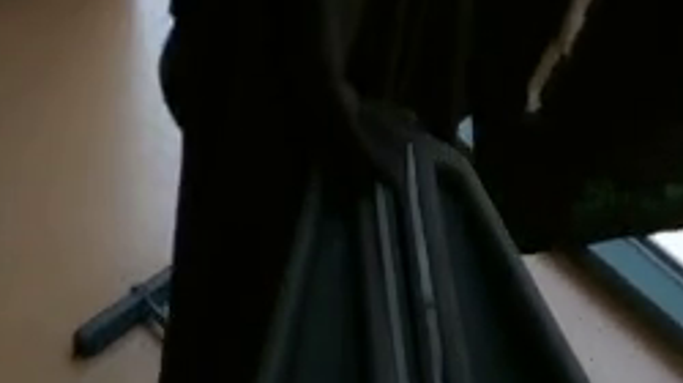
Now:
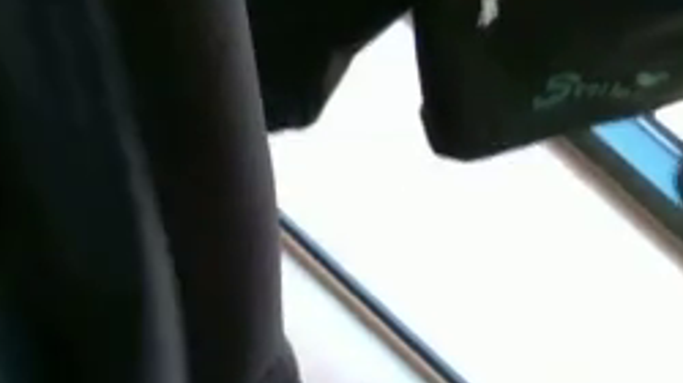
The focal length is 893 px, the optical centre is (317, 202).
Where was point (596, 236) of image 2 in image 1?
out of view
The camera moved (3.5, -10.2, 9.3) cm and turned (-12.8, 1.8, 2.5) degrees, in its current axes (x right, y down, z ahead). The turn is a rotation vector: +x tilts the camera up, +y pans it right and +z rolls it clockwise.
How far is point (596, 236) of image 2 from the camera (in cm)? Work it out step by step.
Match in image 1: out of view, so can't triangulate
Estimated depth: about 135.5 cm
